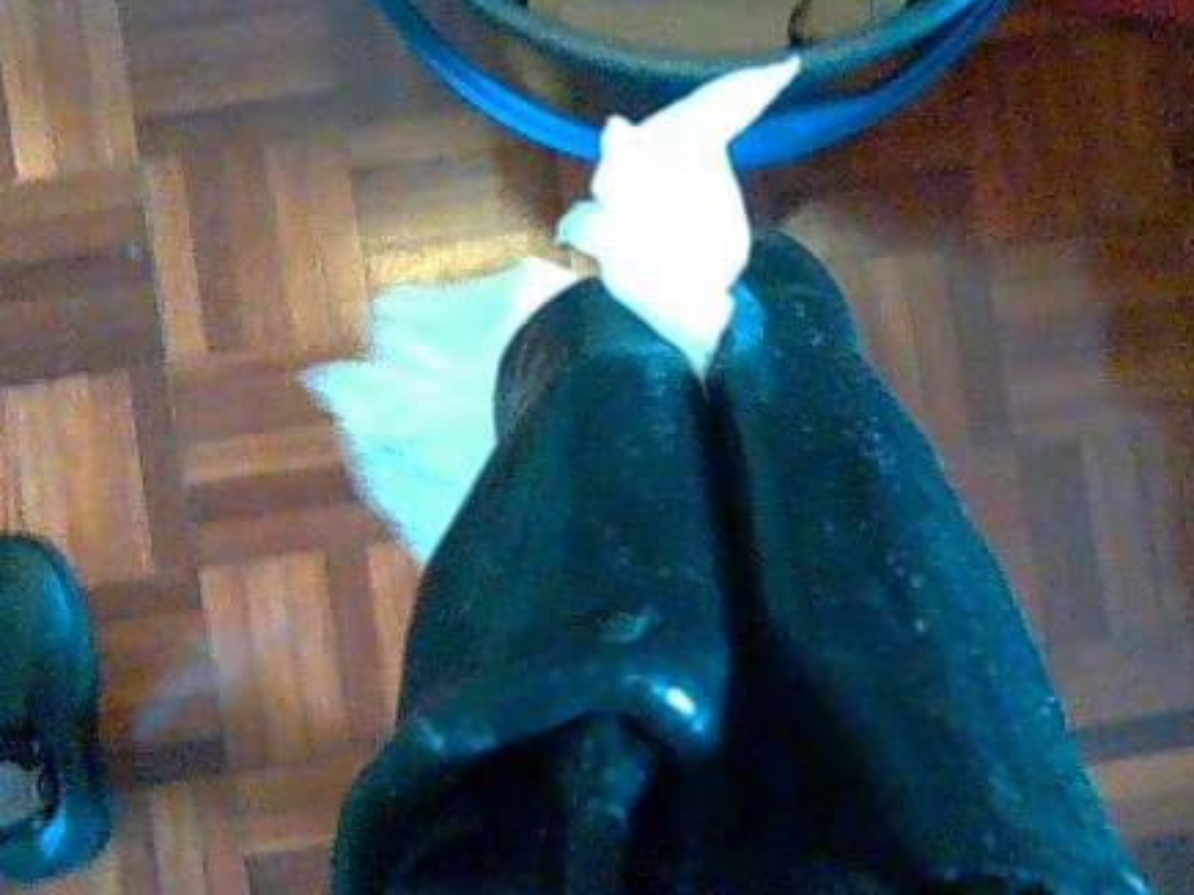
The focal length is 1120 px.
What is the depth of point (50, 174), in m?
0.665
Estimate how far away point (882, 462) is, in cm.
6.3
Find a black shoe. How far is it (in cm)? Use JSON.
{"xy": [28, 652], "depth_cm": 62.2}
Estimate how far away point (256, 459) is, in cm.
66.2
